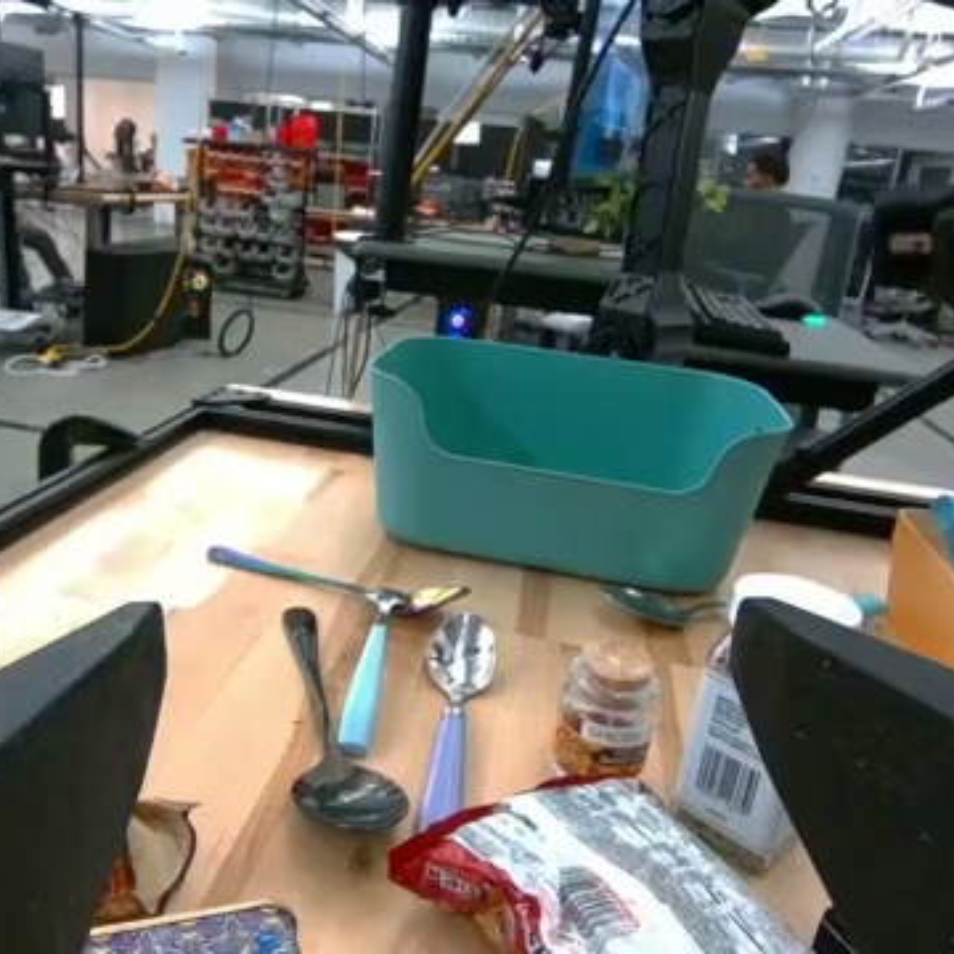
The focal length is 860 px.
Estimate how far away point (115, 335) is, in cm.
455.0
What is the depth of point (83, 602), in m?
0.48
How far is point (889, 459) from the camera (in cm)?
345.3
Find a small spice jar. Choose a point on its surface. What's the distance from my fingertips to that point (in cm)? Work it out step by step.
Where the fingertips would meet: pixel (453, 636), depth ≈ 11.0 cm
Small spice jar: pixel (605, 730), depth ≈ 35.9 cm
Ahead = object depth − fingertip depth = 35.9 − 11.0 = 24.9 cm
Right of the fingertips ≈ 8.7 cm
Down from the fingertips ≈ 8.3 cm
Straight-line distance = √(ahead² + right² + down²) = √(24.9² + 8.7² + 8.3²) = 27.7 cm
